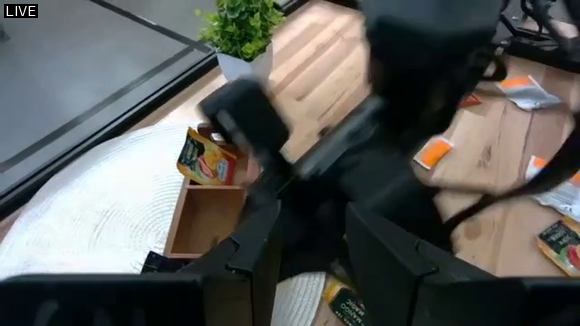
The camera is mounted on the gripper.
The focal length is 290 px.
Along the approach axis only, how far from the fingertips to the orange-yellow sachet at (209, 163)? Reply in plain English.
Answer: 0.238 metres in the pointing direction.
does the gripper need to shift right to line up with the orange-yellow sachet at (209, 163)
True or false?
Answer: False.
